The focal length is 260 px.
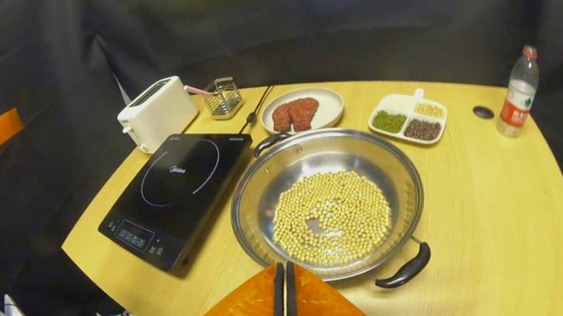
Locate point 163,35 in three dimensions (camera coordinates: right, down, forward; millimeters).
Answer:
(-429, -505, 724)

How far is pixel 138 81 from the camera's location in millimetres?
852

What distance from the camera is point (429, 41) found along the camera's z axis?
0.517 meters

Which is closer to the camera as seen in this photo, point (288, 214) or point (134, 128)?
point (288, 214)

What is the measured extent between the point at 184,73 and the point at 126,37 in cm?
31.3

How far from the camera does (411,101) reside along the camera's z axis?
0.524m

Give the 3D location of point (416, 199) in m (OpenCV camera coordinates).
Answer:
(0.178, 0.062, 0.291)

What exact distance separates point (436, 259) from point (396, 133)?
0.948 feet

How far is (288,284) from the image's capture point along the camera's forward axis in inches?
4.38

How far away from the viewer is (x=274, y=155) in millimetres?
414

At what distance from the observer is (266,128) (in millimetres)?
585

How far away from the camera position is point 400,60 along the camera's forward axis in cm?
59.4

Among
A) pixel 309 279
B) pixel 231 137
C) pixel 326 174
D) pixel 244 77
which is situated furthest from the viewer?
pixel 244 77

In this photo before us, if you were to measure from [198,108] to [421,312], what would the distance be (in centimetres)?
87.6

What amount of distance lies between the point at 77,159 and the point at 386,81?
1422 millimetres

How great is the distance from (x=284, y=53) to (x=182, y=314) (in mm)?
779

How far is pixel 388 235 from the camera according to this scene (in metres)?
0.309

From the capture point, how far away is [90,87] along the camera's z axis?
0.827 m

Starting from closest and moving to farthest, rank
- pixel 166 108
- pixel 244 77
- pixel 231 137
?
1. pixel 231 137
2. pixel 166 108
3. pixel 244 77

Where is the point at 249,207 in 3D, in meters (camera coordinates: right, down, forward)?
(-0.050, 0.086, 0.373)

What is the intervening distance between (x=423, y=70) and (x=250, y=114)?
512 mm

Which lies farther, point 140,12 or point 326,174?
point 140,12

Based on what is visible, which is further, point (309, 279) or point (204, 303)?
point (204, 303)
